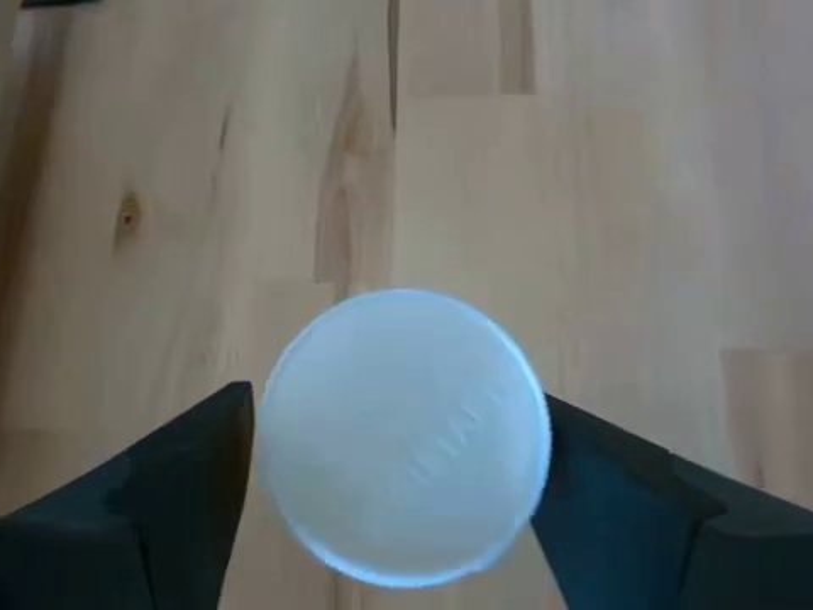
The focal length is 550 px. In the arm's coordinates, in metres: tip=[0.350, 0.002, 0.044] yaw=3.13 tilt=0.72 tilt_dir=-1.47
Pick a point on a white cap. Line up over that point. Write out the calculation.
White cap: pixel (405, 424)
Spot straight below the gripper: (380, 405)
Gap right in the picture ≈ 0.004 m
Gap up in the picture ≈ -0.005 m
Picture right, in the arm's axes = (cos(yaw), sin(yaw)) = (cos(3.13), sin(3.13)) = (-1.000, 0.012)
Picture up, in the arm's axes = (-sin(yaw), cos(yaw)) = (-0.012, -1.000)
Move = gap right * picture right + gap up * picture up = 0.004 * (-1.000, 0.012) + (-0.005) * (-0.012, -1.000) = (-0.004, 0.005) m
New position = tip + move = (0.350, 0.002) + (-0.004, 0.005) = (0.346, 0.007) m
Length of the move = sqrt((-0.004)^2 + 0.005^2) = 0.006 m
Lined up already (within 0.02 m)? 0.006 < 0.02, so yes
